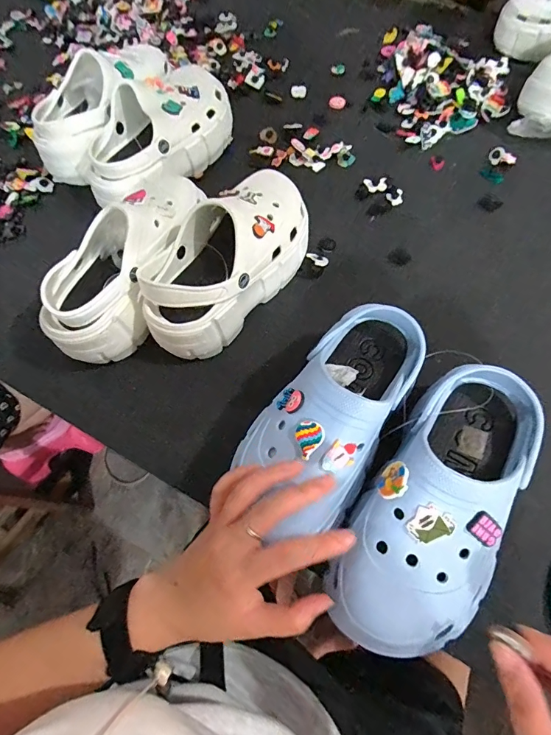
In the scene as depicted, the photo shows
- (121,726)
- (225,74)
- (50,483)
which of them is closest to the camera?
(121,726)

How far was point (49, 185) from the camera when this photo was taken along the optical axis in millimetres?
609

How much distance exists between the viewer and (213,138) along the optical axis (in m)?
0.579

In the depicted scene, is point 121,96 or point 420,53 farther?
point 420,53

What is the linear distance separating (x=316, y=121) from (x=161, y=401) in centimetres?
50.5

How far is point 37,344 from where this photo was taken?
0.733m

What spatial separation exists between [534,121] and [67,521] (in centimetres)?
133.4

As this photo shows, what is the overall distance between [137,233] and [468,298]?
0.384 metres

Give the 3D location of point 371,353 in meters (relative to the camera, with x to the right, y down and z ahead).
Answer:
(0.093, -0.014, 0.399)

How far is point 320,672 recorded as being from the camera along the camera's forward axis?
0.476 metres

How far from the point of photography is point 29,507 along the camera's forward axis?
1.002 metres

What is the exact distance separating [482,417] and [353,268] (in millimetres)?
245

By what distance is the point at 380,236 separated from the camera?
0.537 m

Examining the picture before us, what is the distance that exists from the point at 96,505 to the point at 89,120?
978 mm

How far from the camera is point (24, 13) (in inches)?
34.10

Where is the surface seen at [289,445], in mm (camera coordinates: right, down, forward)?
(11, 61, 324)

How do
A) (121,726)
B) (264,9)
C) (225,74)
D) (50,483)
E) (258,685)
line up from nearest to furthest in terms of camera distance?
(121,726), (258,685), (225,74), (264,9), (50,483)

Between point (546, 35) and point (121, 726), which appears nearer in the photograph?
point (121, 726)

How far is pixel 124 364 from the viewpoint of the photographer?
1.536 feet

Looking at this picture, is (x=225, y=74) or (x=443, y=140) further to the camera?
(x=225, y=74)

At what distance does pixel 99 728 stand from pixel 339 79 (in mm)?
860

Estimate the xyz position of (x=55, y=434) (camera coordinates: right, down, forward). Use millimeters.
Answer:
(-584, 177, 1094)

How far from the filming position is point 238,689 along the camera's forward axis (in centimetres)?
38.9
